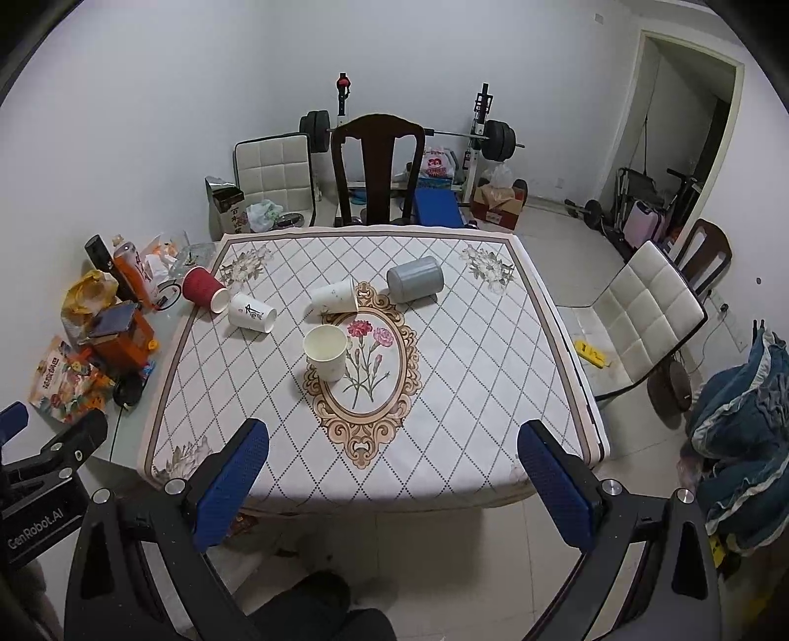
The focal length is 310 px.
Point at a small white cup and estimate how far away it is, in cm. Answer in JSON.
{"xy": [338, 297], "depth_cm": 58.2}
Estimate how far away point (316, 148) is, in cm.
173.7
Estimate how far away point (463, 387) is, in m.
0.536
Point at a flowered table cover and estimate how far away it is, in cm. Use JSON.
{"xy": [417, 428], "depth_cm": 48.7}
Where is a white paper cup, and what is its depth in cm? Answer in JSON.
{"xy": [324, 341], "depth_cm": 48.7}
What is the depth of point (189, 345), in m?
0.560
